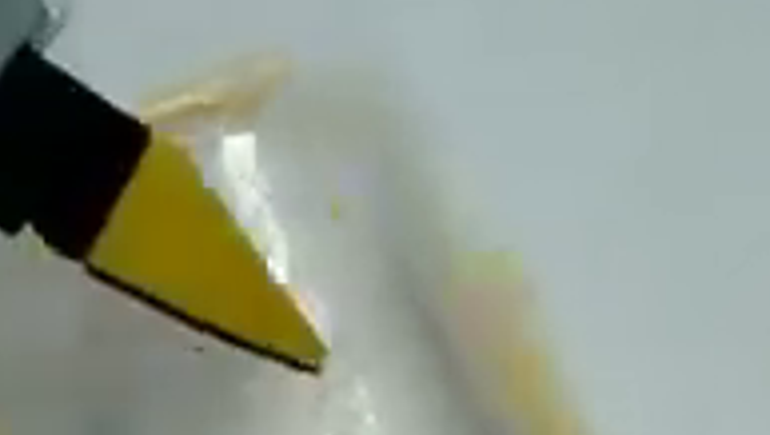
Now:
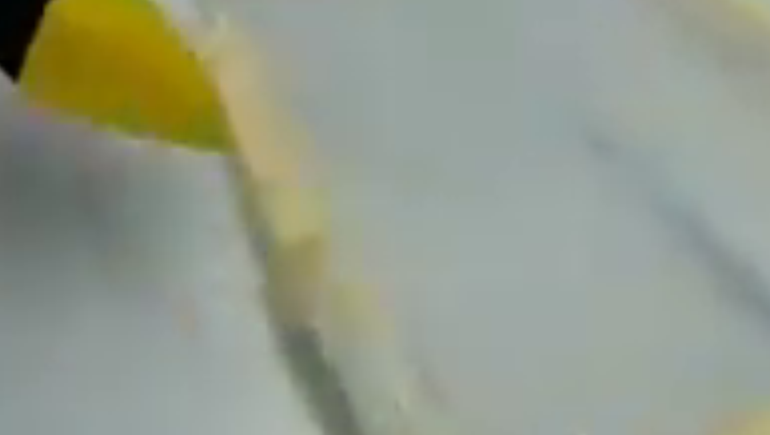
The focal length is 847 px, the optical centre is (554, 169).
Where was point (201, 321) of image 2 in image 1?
hidden
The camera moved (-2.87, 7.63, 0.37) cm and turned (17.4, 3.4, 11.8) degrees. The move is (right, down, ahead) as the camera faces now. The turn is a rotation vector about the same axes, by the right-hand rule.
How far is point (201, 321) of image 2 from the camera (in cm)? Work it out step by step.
In image 1: hidden, so can't triangulate
Estimated depth ~ 19.0 cm
